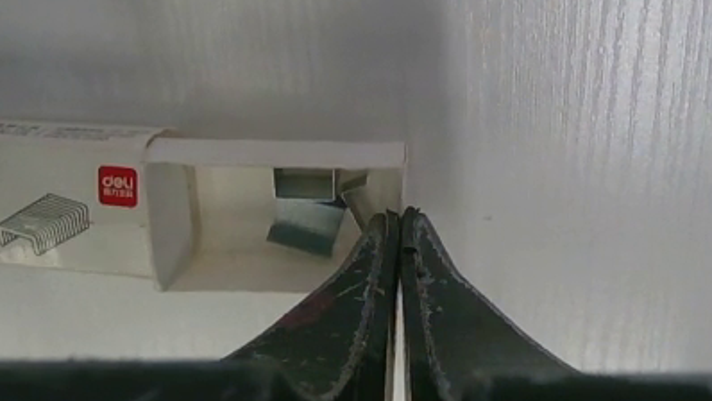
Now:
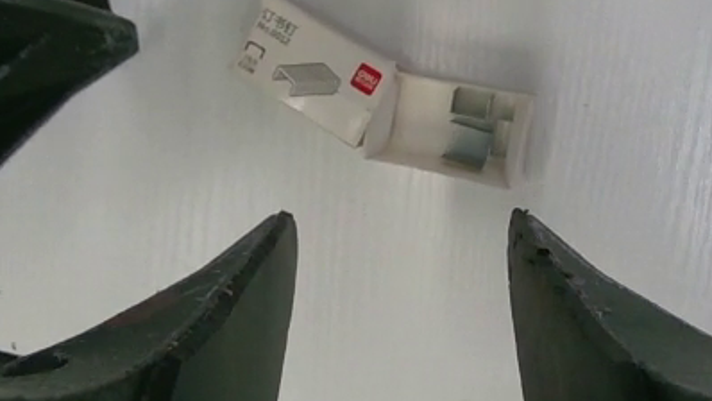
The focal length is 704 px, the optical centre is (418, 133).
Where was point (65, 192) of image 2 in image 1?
out of view
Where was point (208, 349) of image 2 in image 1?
on the gripper
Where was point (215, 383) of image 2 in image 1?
on the gripper
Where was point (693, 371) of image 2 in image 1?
on the gripper
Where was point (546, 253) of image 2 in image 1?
on the gripper
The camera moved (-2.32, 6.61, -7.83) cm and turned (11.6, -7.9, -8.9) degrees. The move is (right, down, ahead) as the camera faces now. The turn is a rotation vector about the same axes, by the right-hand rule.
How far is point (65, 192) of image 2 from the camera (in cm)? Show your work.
Same point in image 1: out of view, so can't triangulate
Depth by eye ≈ 28.0 cm
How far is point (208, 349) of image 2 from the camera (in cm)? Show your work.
Same point in image 1: it moves with the camera, so can't triangulate
Depth by eye ≈ 8.2 cm
